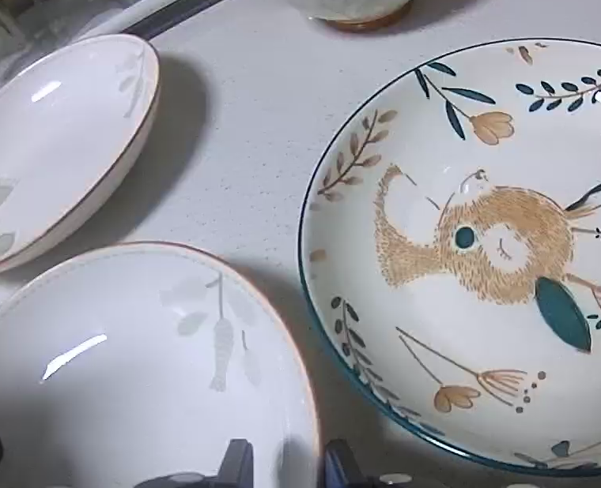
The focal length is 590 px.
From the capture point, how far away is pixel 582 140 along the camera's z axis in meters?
0.226

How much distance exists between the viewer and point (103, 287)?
20.4 centimetres

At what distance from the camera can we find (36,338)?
8.16 inches

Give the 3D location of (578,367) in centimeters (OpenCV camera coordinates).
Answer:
(9.3, 3.9, 17.6)

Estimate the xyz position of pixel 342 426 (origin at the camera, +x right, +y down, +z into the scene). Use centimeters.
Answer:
(1.5, 6.4, 19.8)

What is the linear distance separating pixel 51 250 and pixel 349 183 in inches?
6.89

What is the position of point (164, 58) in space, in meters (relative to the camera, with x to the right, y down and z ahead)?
(-0.092, -0.130, 0.383)

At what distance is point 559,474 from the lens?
5.43 inches

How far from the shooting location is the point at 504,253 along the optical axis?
209 mm

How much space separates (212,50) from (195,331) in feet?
0.764

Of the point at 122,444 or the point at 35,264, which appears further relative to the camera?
the point at 35,264

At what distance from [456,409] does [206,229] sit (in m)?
0.150

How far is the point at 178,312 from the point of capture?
7.77 inches

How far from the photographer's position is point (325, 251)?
215mm

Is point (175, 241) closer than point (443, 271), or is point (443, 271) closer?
point (443, 271)

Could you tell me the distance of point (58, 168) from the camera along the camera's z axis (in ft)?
1.113

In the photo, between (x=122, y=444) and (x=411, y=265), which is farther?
(x=411, y=265)

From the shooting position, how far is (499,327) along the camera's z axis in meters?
0.193

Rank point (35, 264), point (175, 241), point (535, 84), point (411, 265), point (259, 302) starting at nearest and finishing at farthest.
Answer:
1. point (259, 302)
2. point (411, 265)
3. point (535, 84)
4. point (175, 241)
5. point (35, 264)

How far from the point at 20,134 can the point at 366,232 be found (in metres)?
0.269

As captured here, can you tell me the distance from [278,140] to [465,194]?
0.349ft

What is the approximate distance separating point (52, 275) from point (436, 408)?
0.144 metres

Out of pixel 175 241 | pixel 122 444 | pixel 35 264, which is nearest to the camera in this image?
pixel 122 444
